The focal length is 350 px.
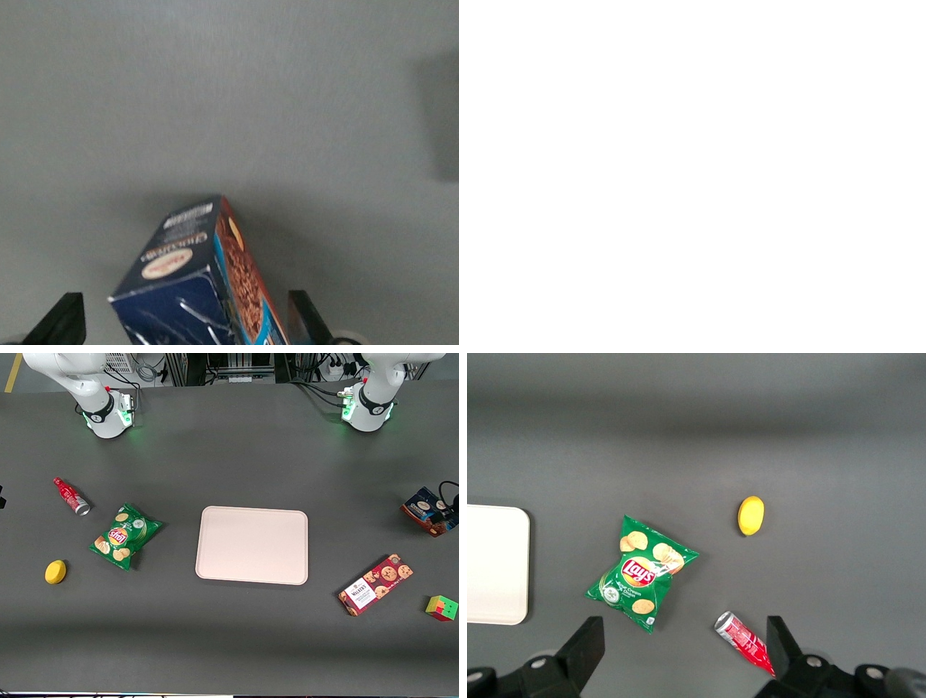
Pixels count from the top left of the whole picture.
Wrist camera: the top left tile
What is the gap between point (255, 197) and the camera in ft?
0.741

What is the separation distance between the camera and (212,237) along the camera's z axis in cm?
14.8

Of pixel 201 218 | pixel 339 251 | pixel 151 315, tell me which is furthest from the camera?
pixel 339 251

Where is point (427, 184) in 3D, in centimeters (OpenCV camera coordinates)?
(11.8, 0.7, 21.7)

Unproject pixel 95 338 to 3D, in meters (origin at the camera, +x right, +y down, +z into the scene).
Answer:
(-0.098, 0.120, 0.245)

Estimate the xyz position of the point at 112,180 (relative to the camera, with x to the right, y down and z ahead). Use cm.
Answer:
(-7.8, 0.5, 22.8)

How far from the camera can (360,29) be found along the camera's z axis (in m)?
0.200

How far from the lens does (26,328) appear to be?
0.820ft

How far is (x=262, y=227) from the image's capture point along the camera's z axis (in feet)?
0.753

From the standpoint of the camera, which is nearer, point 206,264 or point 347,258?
point 206,264

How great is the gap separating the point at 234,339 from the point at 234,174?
4.60 inches

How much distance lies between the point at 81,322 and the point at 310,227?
0.146 m

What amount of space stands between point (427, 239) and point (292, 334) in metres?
0.133

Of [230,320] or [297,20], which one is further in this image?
[297,20]

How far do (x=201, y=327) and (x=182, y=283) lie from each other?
0.058 ft

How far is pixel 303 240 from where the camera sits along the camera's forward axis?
0.757 ft

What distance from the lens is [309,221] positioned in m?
0.228

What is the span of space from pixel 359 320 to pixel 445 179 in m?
0.107

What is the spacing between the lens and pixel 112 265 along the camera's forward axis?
0.238 m

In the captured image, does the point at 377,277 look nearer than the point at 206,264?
No

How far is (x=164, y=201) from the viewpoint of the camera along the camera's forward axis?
228 millimetres

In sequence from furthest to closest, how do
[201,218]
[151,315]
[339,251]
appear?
[339,251]
[201,218]
[151,315]

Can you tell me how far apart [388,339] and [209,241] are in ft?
0.568
